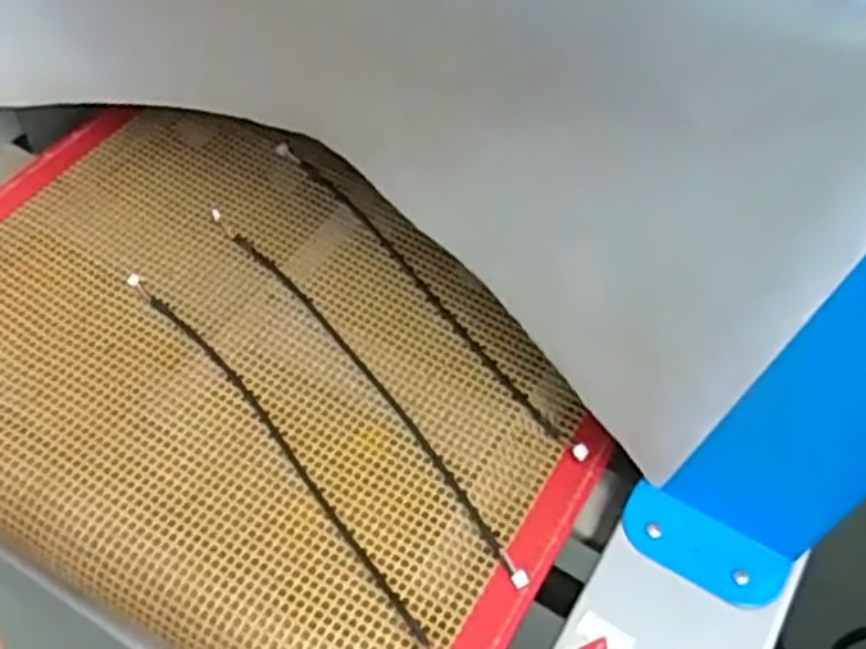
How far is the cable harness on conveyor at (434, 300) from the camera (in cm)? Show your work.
Endpoints: (281, 140), (585, 459)
Actual size ≈ 25.5 cm
Size in pixels = √((585 - 281)² + (459 - 140)²) = 441 px
Focal length ≈ 890 px
Depth = focal length × actual size / size in pixels = 890 × 25.5 / 441 = 51.5 cm
